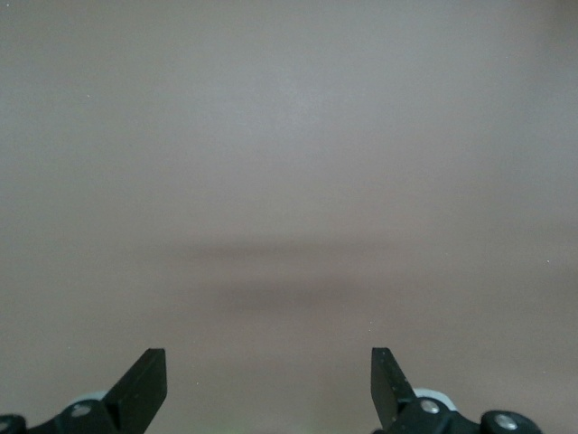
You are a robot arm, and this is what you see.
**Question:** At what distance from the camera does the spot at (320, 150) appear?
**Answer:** 0.585 m

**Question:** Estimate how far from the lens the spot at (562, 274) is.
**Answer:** 0.634 m

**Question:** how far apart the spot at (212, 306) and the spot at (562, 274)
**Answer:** 0.640 m

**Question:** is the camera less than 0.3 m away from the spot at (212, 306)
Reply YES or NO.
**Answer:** NO

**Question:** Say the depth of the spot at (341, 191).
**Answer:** 0.598 m

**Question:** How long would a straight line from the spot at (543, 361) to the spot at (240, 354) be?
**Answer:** 0.577 m

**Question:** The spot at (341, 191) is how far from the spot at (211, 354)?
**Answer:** 0.383 m

